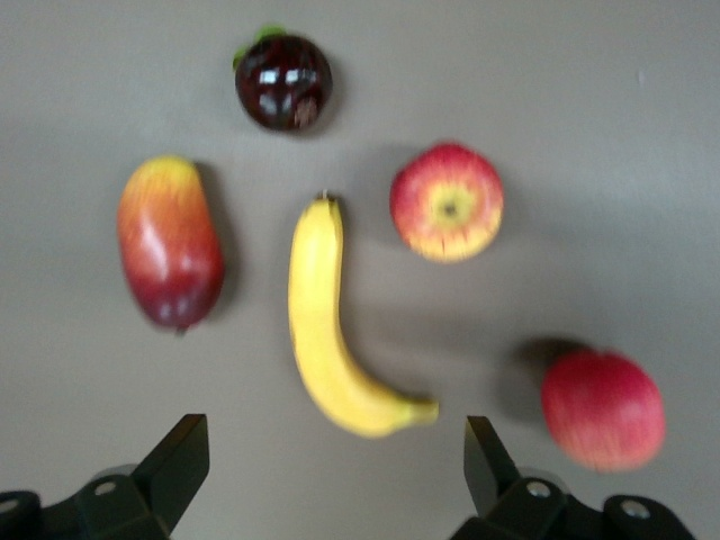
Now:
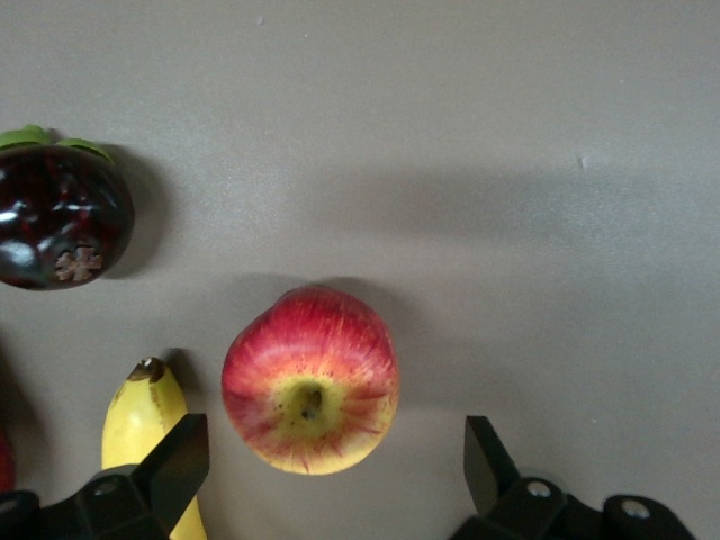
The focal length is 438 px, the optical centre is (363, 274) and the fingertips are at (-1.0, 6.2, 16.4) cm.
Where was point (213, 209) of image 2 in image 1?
[375, 95]
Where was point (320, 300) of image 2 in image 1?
[459, 147]
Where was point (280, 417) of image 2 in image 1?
[431, 214]
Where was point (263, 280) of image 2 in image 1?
[404, 149]
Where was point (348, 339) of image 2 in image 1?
[479, 167]
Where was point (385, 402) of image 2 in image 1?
[496, 211]
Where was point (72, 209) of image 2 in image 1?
[307, 76]
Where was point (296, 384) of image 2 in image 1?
[444, 192]
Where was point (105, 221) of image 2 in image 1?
[322, 88]
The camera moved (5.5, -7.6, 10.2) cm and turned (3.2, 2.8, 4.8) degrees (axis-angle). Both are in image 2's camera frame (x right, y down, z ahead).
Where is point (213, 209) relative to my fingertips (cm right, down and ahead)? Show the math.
Match in image 1: (375, 95)
Lens distortion: small
Without the rotation = (375, 95) rotated by (-3.2, -2.8, -4.8) degrees = (340, 123)
Shift in x = 340 - 213 = 127 px
Pixels from centre = 340 - 363 = -23 px
Depth = (focal length × move right - pixels from centre × move ahead) / shift = (438 × 5.5 - (-23) × 10.2) / 127 = (2409 - (-234.6)) / 127 = 2643.6 / 127 = 20.8 cm
Right of the camera = (x - centre x) × depth / focal length = (213 - 363) × 20.8 / 438 = -7.1 cm
Down from the camera = (y - centre y) × depth / focal length = (209 - 274) × 20.8 / 438 = -3.1 cm
Offset = (right, down, depth) - fingertips = (-7.1, -3.1, 20.8) - (-1.0, 6.2, 16.4) = (-6.1, -9.3, 4.4) cm
Would closing now pinch that exact spot? no
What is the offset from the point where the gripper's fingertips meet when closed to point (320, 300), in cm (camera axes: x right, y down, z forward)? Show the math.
Match in image 1: (459, 147)
Lens distortion: small
Without the rotation = (459, 147) rotated by (-3.2, -2.8, -4.8) degrees = (426, 168)
Shift in y = 168 - 300 = -132 px
Pixels from centre = 168 - 274 = -106 px
Depth = (focal length × move down - pixels from centre × move ahead) / shift = (438 × (-7.6) - (-106) × 10.2) / (-132) = (-3328.8 - (-1081.2)) / (-132) = -2247.6 / (-132) = 17.0 cm
Right of the camera = (x - centre x) × depth / focal length = (320 - 363) × 17.0 / 438 = -1.7 cm
Down from the camera = (y - centre y) × depth / focal length = (300 - 274) × 17.0 / 438 = 1.0 cm
Offset = (right, down, depth) - fingertips = (-1.7, 1.0, 17.0) - (-1.0, 6.2, 16.4) = (-0.7, -5.2, 0.6) cm
Would closing now pinch that exact spot? no
